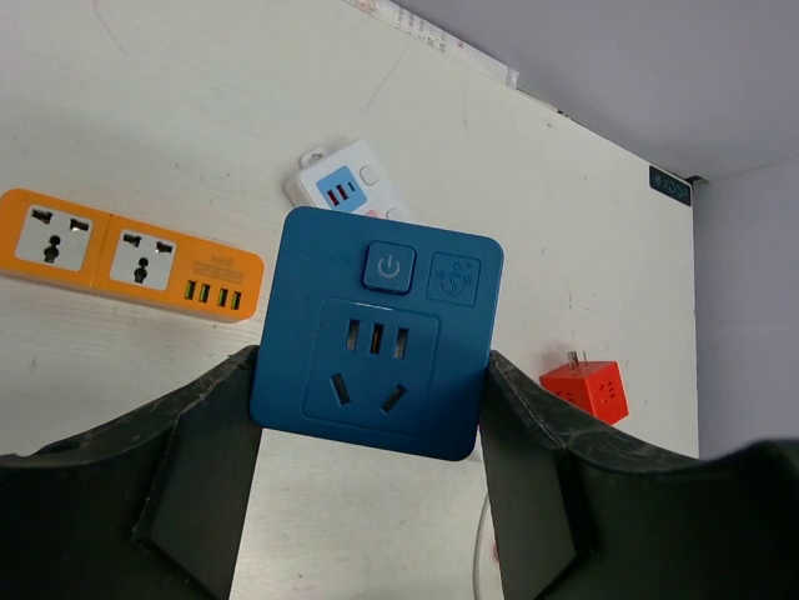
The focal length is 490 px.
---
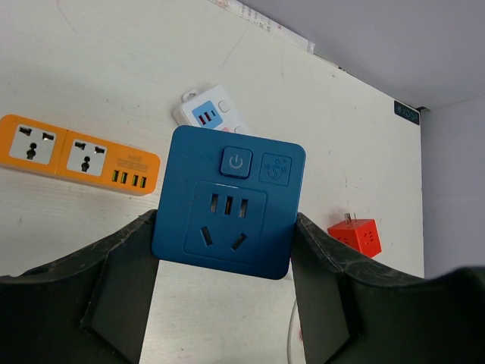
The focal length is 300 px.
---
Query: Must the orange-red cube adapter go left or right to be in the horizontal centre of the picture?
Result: left
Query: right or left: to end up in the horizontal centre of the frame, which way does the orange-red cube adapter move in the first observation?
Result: left
